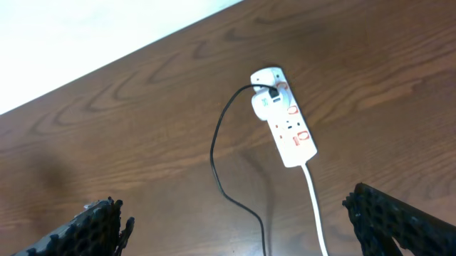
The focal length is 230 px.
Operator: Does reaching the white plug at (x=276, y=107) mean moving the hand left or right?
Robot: right
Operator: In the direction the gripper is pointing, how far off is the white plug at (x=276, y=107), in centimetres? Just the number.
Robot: 34.0
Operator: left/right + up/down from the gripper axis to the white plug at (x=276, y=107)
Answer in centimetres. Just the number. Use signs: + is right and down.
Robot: 9.2, 7.7
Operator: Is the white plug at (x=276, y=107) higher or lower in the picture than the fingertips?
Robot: higher
